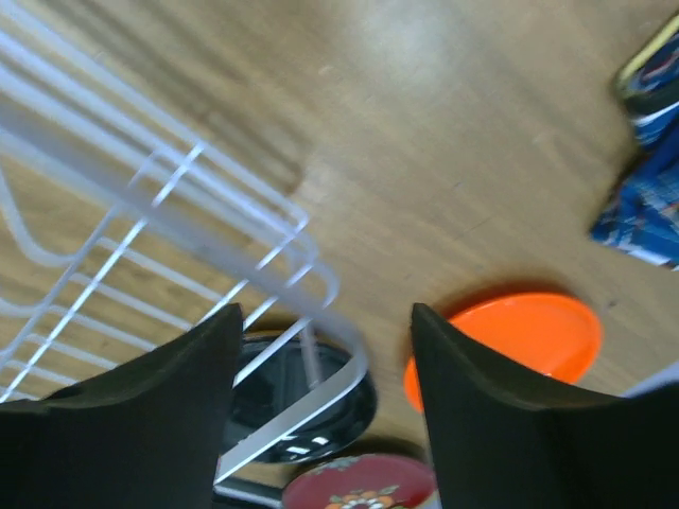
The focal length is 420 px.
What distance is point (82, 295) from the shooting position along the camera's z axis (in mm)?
256

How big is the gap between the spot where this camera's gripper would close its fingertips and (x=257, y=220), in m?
0.106

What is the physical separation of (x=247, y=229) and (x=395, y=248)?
9.1 centimetres

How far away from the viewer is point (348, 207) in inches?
9.44

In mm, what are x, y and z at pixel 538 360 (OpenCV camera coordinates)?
(162, 86, 343)

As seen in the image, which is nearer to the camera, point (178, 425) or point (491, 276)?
point (178, 425)

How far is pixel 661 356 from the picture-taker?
14.37 inches

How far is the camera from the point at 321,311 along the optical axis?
0.932 ft

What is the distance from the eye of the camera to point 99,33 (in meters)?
0.175

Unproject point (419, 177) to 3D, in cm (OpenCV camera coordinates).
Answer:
(4.3, -4.4, 23.3)

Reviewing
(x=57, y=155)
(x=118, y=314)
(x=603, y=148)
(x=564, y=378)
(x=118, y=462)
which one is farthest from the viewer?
(x=564, y=378)

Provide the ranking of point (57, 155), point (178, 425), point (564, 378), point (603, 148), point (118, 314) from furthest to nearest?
point (564, 378), point (118, 314), point (603, 148), point (57, 155), point (178, 425)

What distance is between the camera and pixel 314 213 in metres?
0.240

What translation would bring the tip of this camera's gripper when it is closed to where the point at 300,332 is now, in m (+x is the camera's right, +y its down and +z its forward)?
(-0.023, 0.033, 0.140)

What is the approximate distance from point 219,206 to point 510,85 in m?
0.165

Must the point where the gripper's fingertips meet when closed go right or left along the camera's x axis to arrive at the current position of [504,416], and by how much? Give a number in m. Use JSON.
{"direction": "right", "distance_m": 0.031}

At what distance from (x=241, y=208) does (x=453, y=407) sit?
17.1 centimetres

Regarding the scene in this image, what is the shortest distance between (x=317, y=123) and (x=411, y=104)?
4.8cm

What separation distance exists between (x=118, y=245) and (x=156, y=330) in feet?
0.234

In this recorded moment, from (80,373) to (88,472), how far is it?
0.288m

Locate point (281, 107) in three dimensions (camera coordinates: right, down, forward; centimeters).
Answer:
(-3.0, -7.3, 20.2)

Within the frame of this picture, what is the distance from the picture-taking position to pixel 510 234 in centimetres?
26.4

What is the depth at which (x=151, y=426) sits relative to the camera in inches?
3.06

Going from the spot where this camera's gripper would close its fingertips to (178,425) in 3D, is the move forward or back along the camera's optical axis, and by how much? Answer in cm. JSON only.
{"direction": "back", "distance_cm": 5.9}

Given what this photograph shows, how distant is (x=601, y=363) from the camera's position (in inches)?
14.20

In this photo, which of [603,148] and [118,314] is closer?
[603,148]

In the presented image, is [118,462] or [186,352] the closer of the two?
[118,462]
